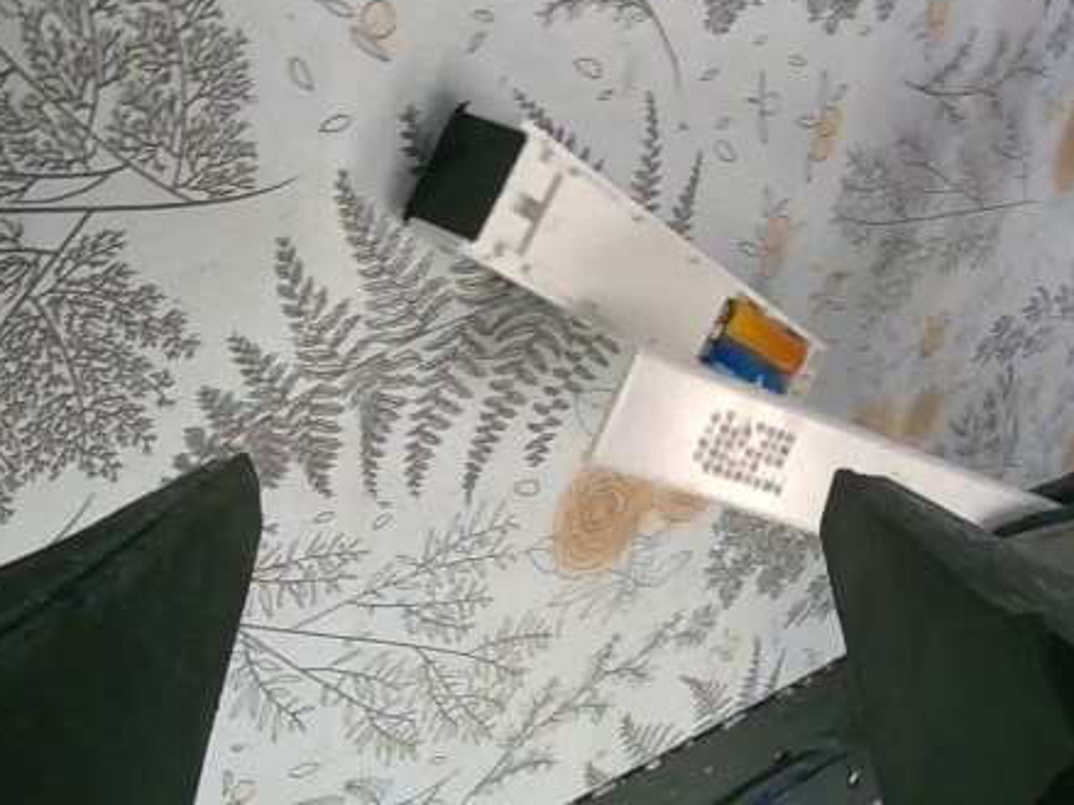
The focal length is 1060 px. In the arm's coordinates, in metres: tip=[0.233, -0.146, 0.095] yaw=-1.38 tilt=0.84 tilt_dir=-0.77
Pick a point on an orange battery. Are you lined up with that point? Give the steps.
Orange battery: pixel (757, 331)
Where the gripper would land, going straight down: (249, 323)
Gap right in the image ≈ 0.136 m
Gap up in the image ≈ -0.032 m
Image right, in the arm's axes = (cos(yaw), sin(yaw)) = (cos(-1.38), sin(-1.38)) = (0.190, -0.982)
Image up, in the arm's axes = (-sin(yaw), cos(yaw)) = (0.982, 0.190)
Move = gap right · image right + gap up · image up = 0.136 · (0.190, -0.982) + (-0.032) · (0.982, 0.190) = (-0.006, -0.140) m
Target = tip + move = (0.233, -0.146) + (-0.006, -0.140) = (0.227, -0.286) m
Distance to move = √((-0.006)² + (-0.140)²) = 0.140 m
Lined up (within 0.02 m)? 0.140 ≥ 0.02, so no
